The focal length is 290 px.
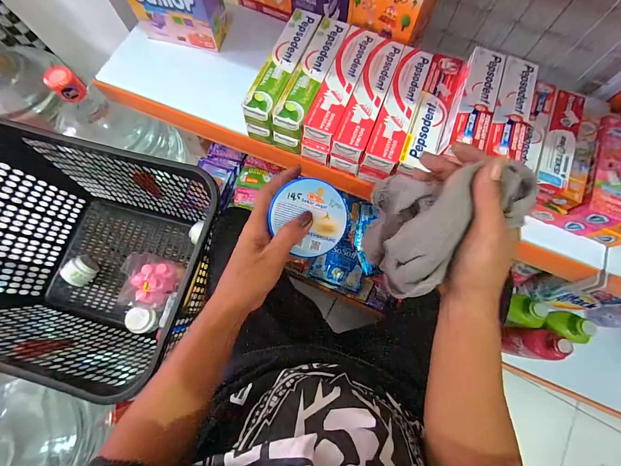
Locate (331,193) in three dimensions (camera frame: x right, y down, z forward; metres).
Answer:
(0.021, -0.038, 0.283)

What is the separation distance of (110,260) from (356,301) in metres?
0.71

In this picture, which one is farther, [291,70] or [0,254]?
[0,254]

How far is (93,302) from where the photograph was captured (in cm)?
78.4

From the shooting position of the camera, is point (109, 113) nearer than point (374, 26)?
No

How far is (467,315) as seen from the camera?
0.782 feet

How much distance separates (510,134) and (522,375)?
1031 mm

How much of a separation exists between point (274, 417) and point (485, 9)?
68.7 centimetres

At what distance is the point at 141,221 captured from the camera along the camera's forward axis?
84.7 centimetres

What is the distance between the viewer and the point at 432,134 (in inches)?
15.61

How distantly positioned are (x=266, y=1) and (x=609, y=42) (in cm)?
56.2

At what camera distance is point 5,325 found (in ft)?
2.02

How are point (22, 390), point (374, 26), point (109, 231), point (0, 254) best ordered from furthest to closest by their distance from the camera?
point (109, 231)
point (0, 254)
point (22, 390)
point (374, 26)

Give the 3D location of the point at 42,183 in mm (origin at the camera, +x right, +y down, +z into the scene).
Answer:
(-677, -125, 729)

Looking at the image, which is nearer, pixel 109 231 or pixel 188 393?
pixel 188 393

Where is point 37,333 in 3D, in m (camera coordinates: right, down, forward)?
(-0.591, 0.217, 0.625)

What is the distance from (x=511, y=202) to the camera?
0.714ft

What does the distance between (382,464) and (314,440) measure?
0.231 ft

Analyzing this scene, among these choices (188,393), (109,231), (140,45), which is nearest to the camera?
(188,393)

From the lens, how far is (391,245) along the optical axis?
0.25 m

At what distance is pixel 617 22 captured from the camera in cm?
41.9

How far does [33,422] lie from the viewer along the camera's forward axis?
60.7cm

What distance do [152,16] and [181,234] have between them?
523 millimetres
